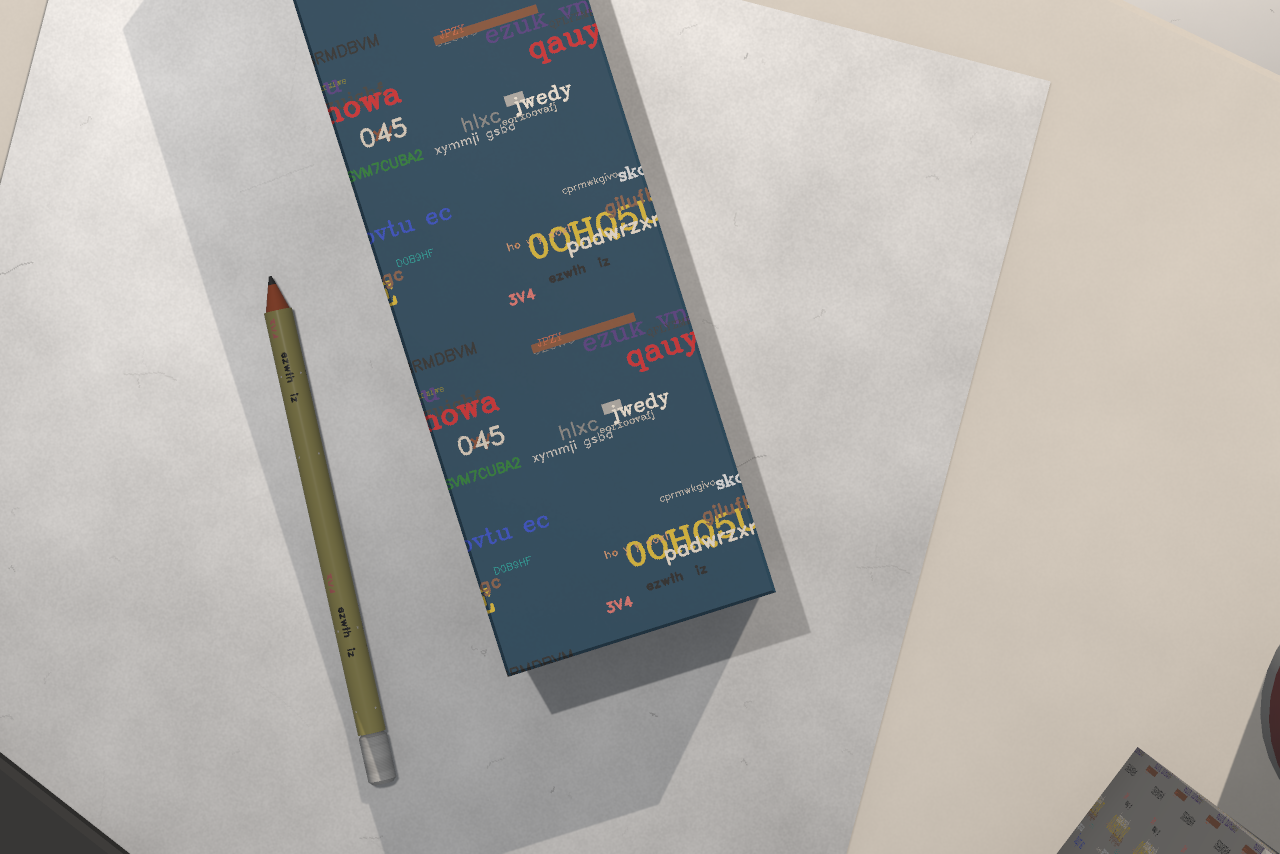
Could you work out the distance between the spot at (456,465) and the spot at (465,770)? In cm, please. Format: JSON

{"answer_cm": 10.5}

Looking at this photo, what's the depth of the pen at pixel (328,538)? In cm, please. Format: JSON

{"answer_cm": 98.0}

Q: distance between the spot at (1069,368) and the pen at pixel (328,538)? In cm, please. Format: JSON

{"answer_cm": 19.7}

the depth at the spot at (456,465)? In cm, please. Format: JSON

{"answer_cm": 92.1}

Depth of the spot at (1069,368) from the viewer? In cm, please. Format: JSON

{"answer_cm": 98.8}

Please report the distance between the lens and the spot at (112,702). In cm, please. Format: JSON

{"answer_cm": 98.9}

